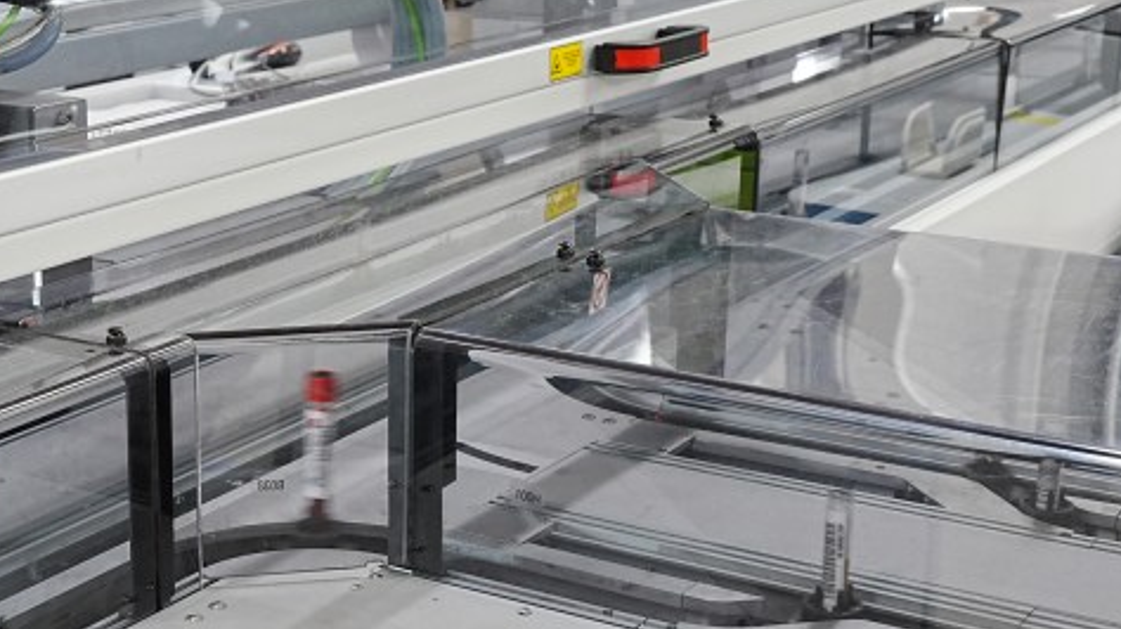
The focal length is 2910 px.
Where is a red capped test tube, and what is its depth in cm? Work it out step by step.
Position in the image: (320, 443)
Edges: (318, 519), (322, 372)
Span in pixels = sqrt((322 - 318)**2 + (519 - 372)**2) = 147 px
Real span ~ 8.7 cm
Distance = focal length * real span / span in pixels = 2910 * 8.7 / 147 = 172.2 cm
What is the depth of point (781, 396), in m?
1.596
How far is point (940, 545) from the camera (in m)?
1.589
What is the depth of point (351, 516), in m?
1.726
